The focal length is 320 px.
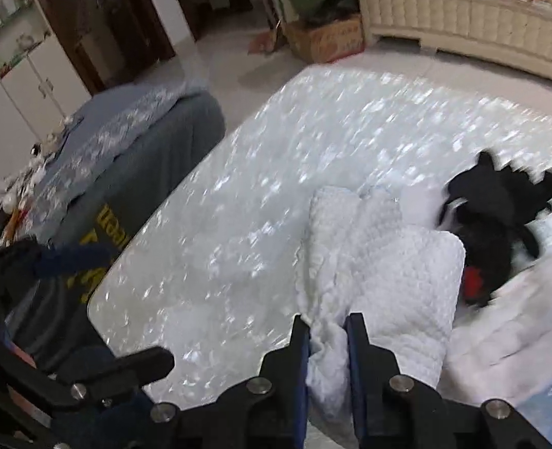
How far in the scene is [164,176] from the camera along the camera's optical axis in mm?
663

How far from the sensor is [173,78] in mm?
2081

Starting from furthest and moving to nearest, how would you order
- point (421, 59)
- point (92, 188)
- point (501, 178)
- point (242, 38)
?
point (242, 38), point (421, 59), point (92, 188), point (501, 178)

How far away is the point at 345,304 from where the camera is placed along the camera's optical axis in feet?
0.378

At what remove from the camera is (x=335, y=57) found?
1.442 m

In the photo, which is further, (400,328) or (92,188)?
(92,188)

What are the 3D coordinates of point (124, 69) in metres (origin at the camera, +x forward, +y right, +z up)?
(2.953, -1.767, 1.735)

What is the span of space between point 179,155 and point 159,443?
683 millimetres

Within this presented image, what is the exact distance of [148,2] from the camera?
6.802 ft

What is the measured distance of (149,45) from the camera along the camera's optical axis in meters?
2.535

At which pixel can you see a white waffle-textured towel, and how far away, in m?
[391, 273], 0.125 m

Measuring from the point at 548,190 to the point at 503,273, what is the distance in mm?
93

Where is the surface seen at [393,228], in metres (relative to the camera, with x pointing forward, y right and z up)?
(0.138, 0.054, -0.002)

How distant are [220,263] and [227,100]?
54.66 inches

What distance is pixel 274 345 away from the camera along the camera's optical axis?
0.862ft

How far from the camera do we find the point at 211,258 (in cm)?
34.4

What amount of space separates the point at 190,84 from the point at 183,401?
70.7 cm

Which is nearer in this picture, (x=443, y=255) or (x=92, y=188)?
(x=443, y=255)
